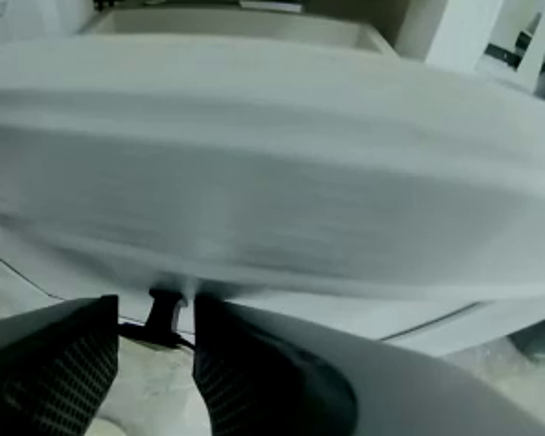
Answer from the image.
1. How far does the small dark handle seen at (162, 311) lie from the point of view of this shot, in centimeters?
That's 10.6 cm.
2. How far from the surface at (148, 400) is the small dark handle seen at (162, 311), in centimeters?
Estimated: 52.7 cm.
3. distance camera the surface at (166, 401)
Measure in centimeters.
It's 48.9 cm away.
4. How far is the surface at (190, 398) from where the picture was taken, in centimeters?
50.4 cm or so.
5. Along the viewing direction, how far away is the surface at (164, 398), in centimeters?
Estimated at 49.1 cm.
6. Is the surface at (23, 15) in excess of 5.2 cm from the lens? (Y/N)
Y
